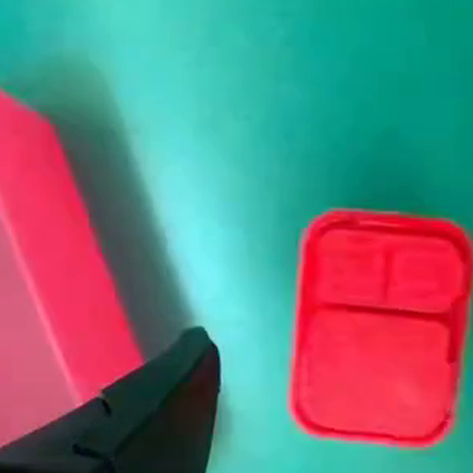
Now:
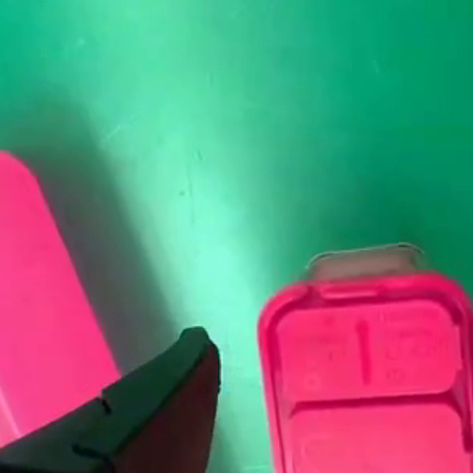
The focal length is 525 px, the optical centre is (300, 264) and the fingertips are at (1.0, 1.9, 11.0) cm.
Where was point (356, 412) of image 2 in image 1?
[369, 318]
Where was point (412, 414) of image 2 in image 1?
[413, 326]
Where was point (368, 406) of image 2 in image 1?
[380, 314]
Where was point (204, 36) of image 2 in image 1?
[210, 14]
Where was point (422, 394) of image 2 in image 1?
[424, 312]
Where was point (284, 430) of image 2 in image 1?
[307, 325]
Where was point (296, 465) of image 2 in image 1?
[310, 354]
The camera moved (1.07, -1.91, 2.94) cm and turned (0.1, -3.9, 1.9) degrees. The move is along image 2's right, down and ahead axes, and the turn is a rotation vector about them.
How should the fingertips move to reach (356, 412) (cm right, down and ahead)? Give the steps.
In image 1: (369, 318)
Lens distortion: small
With the camera's turn undone = (369, 318) rotated by (-0.1, 3.9, -1.9) degrees = (408, 317)
Disparity in y = 317 - 412 = -95 px
Pixels from centre = 317 - 264 = 53 px
Depth = (focal length * move down - pixels from centre * move ahead) / disparity = (525 * (-1.91) - 53 * 2.94) / (-95) = (-1002.75 - 155.82) / (-95) = -1158.57 / (-95) = 12.2 cm
Right of the camera = (x - centre x) * depth / focal length = (356 - 300) * 12.2 / 525 = 1.3 cm
Down from the camera = (y - centre y) * depth / focal length = (412 - 264) * 12.2 / 525 = 3.4 cm
From the fingertips = (right, down, depth) - fingertips = (1.3, 3.4, 12.2) - (1.0, 1.9, 11.0) = (0.3, 1.5, 1.2) cm
Is that point where the fingertips would close? no
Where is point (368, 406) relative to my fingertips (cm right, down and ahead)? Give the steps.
In image 1: (380, 314)
Lens distortion: small
With the camera's turn undone = (380, 314) rotated by (-0.1, 3.9, -1.9) degrees = (419, 312)
Disparity in y = 312 - 406 = -94 px
Pixels from centre = 312 - 264 = 48 px
Depth = (focal length * move down - pixels from centre * move ahead) / disparity = (525 * (-1.91) - 48 * 2.94) / (-94) = (-1002.75 - 141.12) / (-94) = -1143.87 / (-94) = 12.2 cm
Right of the camera = (x - centre x) * depth / focal length = (368 - 300) * 12.2 / 525 = 1.6 cm
Down from the camera = (y - centre y) * depth / focal length = (406 - 264) * 12.2 / 525 = 3.3 cm
From the fingertips = (right, down, depth) - fingertips = (1.6, 3.3, 12.2) - (1.0, 1.9, 11.0) = (0.6, 1.4, 1.2) cm
Is that point where the fingertips would close? maybe
